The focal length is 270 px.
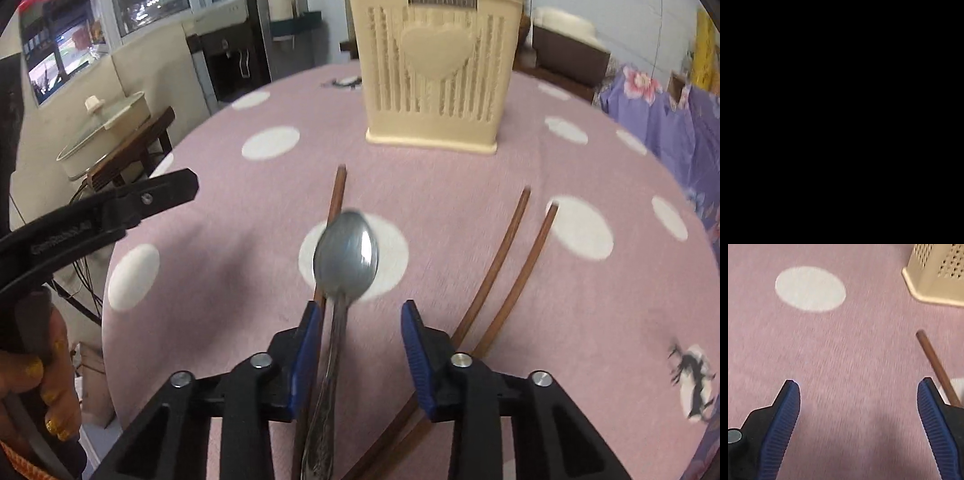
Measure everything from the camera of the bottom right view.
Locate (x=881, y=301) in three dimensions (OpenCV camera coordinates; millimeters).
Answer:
(36, -60, 264)

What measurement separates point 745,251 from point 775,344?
0.465ft

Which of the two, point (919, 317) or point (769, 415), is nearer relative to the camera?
point (769, 415)

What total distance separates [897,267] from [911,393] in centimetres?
17.9

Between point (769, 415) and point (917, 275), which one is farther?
point (917, 275)

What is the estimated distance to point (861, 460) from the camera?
16.3 cm

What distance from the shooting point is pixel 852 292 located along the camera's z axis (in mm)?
265

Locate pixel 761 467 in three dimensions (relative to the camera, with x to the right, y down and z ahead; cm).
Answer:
(-2.5, 3.3, 7.5)

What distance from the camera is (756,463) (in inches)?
2.96

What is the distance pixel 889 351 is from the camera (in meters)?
0.23

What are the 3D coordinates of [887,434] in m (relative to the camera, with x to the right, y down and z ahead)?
(0.027, 0.050, 0.178)

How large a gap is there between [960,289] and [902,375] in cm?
13.4

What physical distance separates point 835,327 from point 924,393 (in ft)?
0.43

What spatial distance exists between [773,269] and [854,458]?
20.0 cm

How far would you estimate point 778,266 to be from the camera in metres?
0.27

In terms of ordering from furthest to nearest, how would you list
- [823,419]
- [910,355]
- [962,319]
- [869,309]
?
[962,319]
[869,309]
[910,355]
[823,419]

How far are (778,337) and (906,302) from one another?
140 millimetres

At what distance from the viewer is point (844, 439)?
170 mm

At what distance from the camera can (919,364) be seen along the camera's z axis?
0.733 ft

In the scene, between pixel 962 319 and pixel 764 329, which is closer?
pixel 764 329

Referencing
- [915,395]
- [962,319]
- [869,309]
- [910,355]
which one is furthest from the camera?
[962,319]

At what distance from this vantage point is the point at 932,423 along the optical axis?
0.330 ft

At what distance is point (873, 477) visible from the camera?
0.16 m
